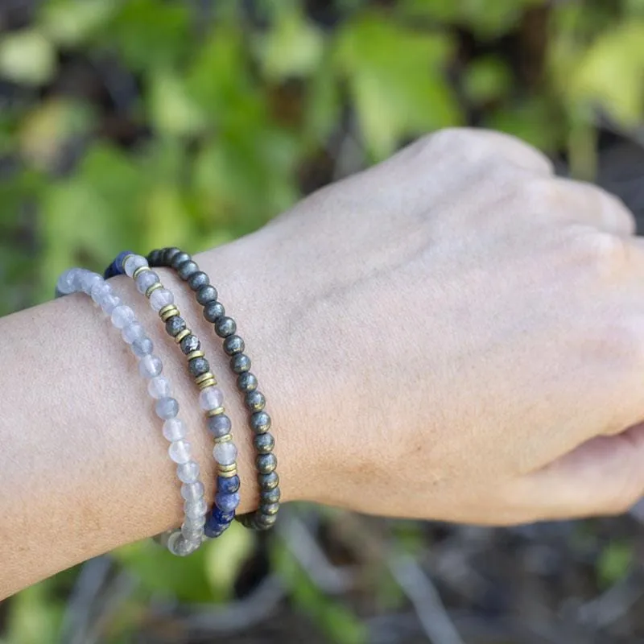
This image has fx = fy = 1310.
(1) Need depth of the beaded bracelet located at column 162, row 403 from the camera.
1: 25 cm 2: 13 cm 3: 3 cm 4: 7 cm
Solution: 1
